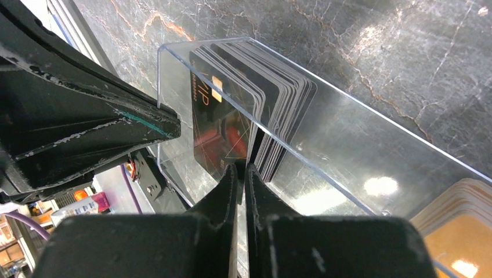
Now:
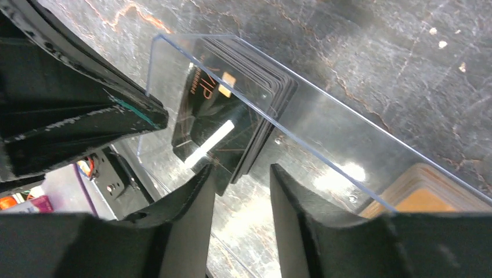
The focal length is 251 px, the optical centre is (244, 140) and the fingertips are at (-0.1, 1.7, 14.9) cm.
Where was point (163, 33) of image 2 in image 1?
[180, 40]
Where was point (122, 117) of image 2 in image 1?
[131, 129]
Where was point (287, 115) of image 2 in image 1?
[308, 119]
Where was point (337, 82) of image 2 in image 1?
[361, 82]
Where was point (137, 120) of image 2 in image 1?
[147, 131]
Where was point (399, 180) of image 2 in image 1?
[440, 199]
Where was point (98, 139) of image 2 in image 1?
[111, 150]
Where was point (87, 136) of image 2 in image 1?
[99, 148]
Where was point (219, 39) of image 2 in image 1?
[230, 43]
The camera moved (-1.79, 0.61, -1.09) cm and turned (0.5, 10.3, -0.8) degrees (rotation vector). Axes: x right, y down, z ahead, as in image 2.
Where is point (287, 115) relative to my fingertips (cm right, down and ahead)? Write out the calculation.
Same point in image 1: (308, 119)
Lens distortion: small
Without the rotation = (308, 119) rotated by (-0.5, -10.3, 0.8) degrees = (262, 122)
Parallax in x = 262 - 287 = -25 px
Pixels from centre = 262 - 244 = 18 px
Depth = (focal length * move right - pixels from centre * move ahead) / parallax = (251 * (-1.79) - 18 * (-1.09)) / (-25) = (-449.29 - (-19.62)) / (-25) = -429.67 / (-25) = 17.2 cm
Right of the camera = (x - centre x) * depth / focal length = (287 - 244) * 17.2 / 251 = 2.9 cm
Down from the camera = (y - centre y) * depth / focal length = (115 - 140) * 17.2 / 251 = -1.7 cm
Offset = (right, down, depth) - fingertips = (2.9, -1.7, 17.2) - (-0.1, 1.7, 14.9) = (3.0, -3.4, 2.3) cm
Between the fingers? no
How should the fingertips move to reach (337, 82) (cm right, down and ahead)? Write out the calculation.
Same point in image 1: (361, 82)
Lens distortion: small
Without the rotation = (361, 82) rotated by (-0.5, -10.3, 0.8) degrees = (310, 89)
Parallax in x = 310 - 337 = -27 px
Pixels from centre = 310 - 244 = 66 px
Depth = (focal length * move right - pixels from centre * move ahead) / parallax = (251 * (-1.79) - 66 * (-1.09)) / (-27) = (-449.29 - (-71.94)) / (-27) = -377.35 / (-27) = 14.0 cm
Right of the camera = (x - centre x) * depth / focal length = (337 - 244) * 14.0 / 251 = 5.2 cm
Down from the camera = (y - centre y) * depth / focal length = (82 - 140) * 14.0 / 251 = -3.2 cm
Offset = (right, down, depth) - fingertips = (5.2, -3.2, 14.0) - (-0.1, 1.7, 14.9) = (5.3, -4.9, -0.9) cm
Between the fingers? no
